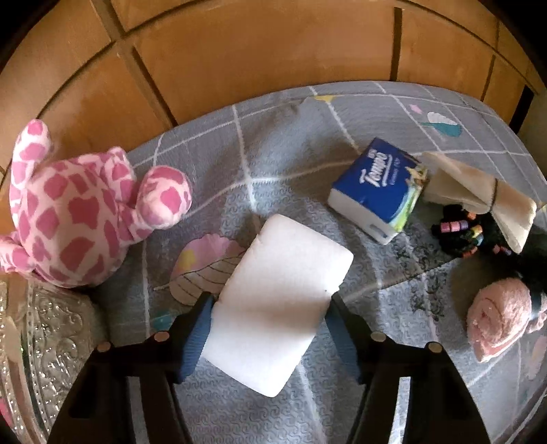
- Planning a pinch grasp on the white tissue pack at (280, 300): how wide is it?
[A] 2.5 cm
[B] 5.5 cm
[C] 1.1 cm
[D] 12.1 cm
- B
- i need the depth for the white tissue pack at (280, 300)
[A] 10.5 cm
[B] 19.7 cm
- A
